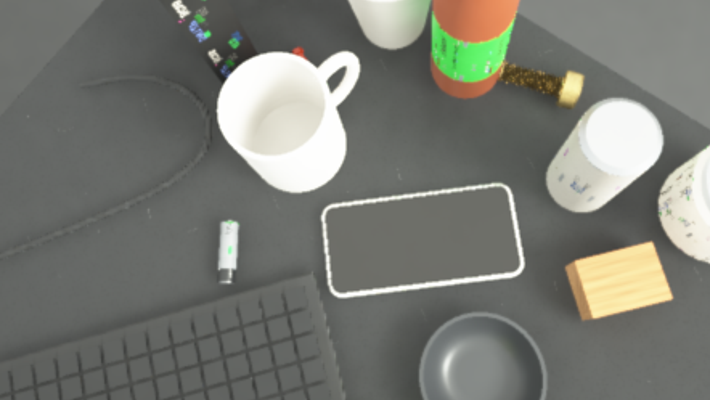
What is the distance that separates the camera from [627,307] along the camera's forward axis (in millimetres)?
521

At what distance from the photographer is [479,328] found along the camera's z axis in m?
0.553

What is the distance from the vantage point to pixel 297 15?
63.5 centimetres

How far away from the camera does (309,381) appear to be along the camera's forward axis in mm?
552

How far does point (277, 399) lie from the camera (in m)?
0.552

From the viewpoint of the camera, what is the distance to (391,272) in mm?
572

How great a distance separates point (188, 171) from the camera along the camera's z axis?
60.9 centimetres

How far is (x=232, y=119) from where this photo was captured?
21.19 inches
